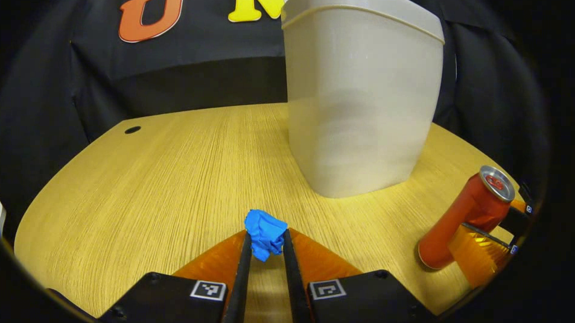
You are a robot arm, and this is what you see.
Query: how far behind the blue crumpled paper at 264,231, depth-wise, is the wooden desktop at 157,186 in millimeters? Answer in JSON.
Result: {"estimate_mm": 92}
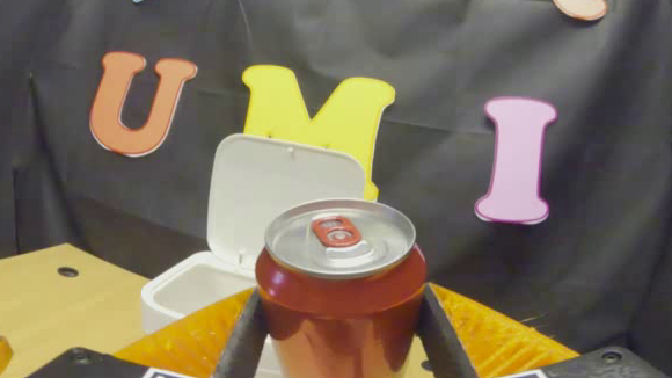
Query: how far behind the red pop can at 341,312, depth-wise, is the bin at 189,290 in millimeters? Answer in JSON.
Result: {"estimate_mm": 317}
